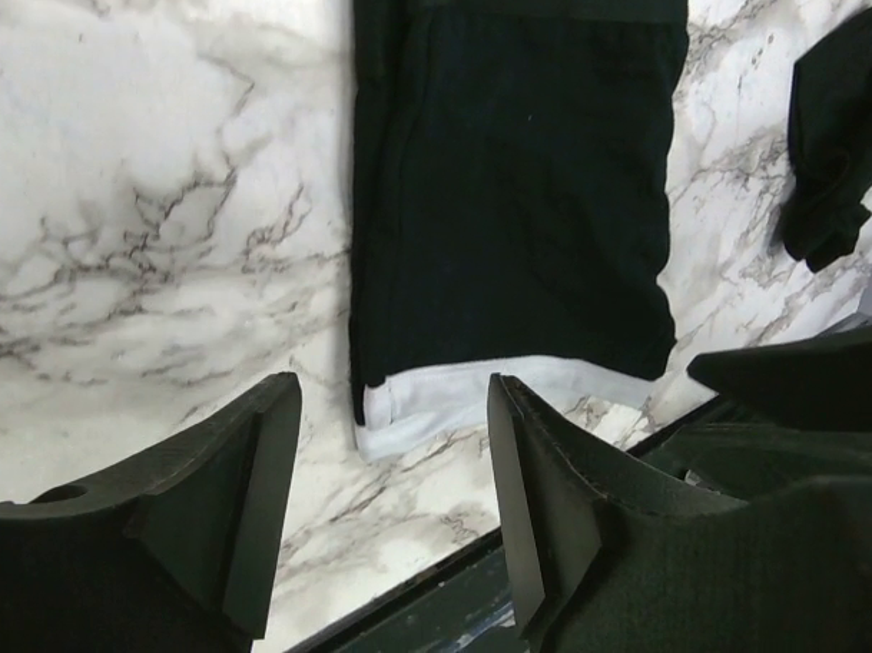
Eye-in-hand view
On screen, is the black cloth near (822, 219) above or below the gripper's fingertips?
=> above
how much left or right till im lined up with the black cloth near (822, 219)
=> 0.302 m right
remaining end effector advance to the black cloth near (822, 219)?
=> around 0.233 m
